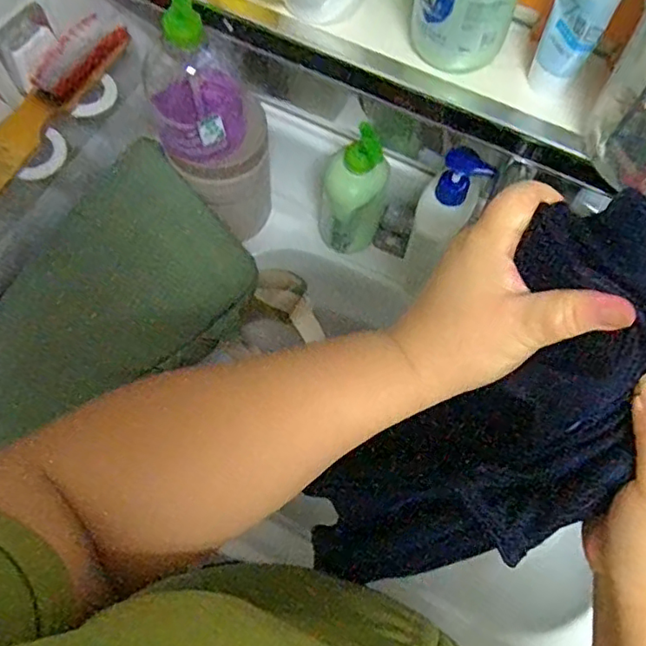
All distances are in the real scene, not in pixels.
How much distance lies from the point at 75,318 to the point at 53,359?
1.60 inches

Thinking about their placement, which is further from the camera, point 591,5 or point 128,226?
point 128,226

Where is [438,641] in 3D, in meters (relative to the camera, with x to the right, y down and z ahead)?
(0.074, 0.202, 0.354)

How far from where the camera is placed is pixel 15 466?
0.870 ft

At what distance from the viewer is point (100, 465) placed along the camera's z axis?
0.907 feet

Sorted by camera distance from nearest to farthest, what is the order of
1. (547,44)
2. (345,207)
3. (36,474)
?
1. (36,474)
2. (547,44)
3. (345,207)

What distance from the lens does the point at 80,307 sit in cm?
53.5

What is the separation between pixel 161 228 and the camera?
23.13 inches

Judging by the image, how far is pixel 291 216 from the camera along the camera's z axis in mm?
710

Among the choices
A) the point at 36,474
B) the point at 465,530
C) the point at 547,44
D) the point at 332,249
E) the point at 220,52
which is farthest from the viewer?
the point at 332,249

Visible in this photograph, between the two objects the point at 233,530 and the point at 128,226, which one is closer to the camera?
the point at 233,530

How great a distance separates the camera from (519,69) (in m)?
0.444

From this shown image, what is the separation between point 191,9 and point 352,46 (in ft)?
0.420

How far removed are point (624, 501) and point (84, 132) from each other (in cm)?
59.5

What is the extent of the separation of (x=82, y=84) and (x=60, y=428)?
343 millimetres

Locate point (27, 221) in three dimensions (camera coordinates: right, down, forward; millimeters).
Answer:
(-292, -99, 594)

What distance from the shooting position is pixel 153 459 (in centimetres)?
28.4

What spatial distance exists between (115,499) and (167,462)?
1.12 inches

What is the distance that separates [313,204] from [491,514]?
47.6 centimetres

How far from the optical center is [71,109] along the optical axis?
51.0 centimetres

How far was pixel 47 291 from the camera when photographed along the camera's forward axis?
0.528 meters

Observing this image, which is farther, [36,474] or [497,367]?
[497,367]

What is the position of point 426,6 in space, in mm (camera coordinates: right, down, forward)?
(73, -219, 407)
